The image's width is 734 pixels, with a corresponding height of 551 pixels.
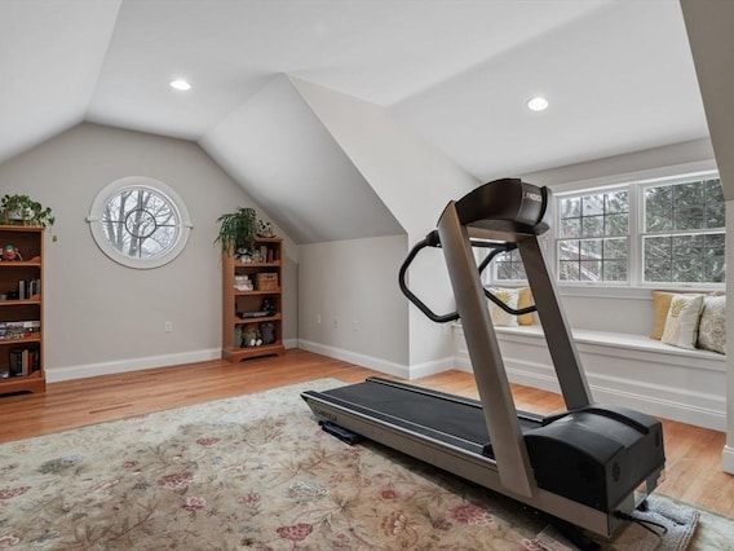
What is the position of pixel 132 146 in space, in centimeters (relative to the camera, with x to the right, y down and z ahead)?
(-252, -138, 458)

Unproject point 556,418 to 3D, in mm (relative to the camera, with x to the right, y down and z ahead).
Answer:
(888, 672, 2079)

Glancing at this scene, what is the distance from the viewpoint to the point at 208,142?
15.9ft

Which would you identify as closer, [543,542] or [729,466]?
[543,542]

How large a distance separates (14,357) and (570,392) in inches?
172

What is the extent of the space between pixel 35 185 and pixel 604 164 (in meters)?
5.32

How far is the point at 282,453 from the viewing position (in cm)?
249

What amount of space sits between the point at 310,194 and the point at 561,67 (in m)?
2.57

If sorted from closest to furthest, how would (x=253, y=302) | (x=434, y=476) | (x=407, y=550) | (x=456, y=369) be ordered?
(x=407, y=550)
(x=434, y=476)
(x=456, y=369)
(x=253, y=302)

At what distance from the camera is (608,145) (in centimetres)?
383

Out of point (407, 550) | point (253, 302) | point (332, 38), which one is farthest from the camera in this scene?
point (253, 302)

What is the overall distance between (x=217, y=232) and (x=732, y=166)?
4.68 m

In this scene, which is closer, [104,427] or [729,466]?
[729,466]

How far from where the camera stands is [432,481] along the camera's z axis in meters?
2.17

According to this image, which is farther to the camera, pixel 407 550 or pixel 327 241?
pixel 327 241

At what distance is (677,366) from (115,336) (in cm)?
497

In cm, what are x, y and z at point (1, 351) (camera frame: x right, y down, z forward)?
(-331, 68, 382)

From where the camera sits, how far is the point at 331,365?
4782mm

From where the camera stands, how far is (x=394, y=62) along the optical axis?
3.15m

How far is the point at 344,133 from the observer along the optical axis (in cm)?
372

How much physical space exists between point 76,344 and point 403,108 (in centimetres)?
390

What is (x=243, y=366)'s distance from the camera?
4.71 m

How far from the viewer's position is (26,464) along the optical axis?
2299mm
